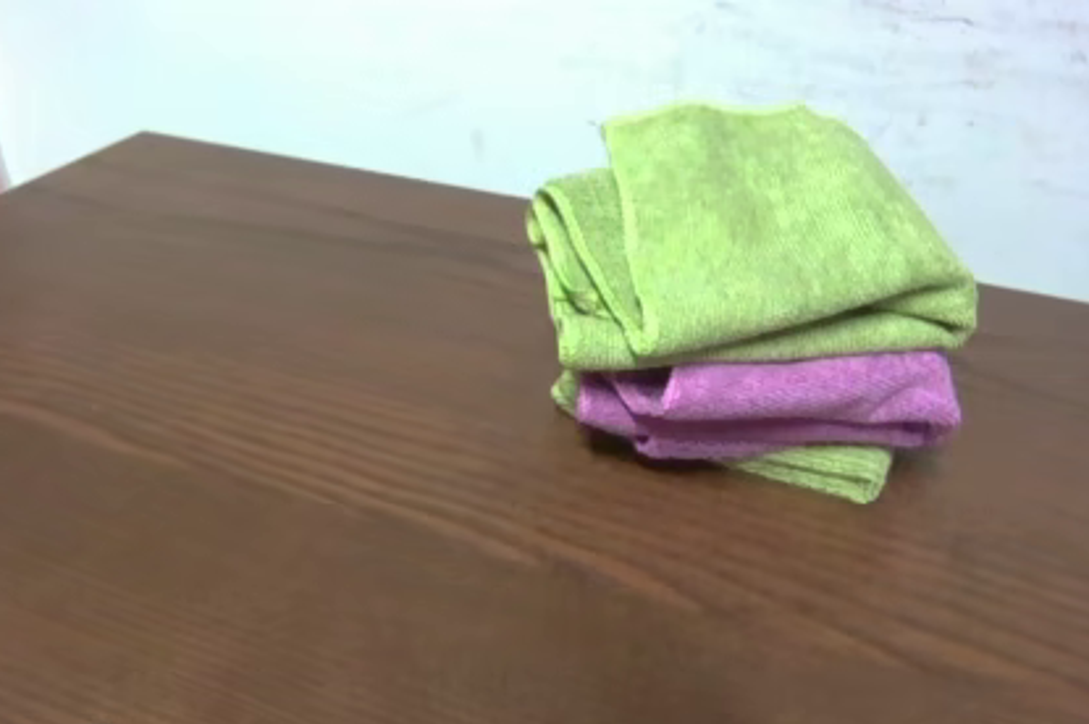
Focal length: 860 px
Question: Within the frame, could more equal-width items be lined up side by side to the right of the lime-green cloth at (841, 470) than to its left?
Answer: no

Question: From the point of view of a person staring straight into this camera, is the lime-green cloth at (841, 470) toward their right or left?
Answer: left

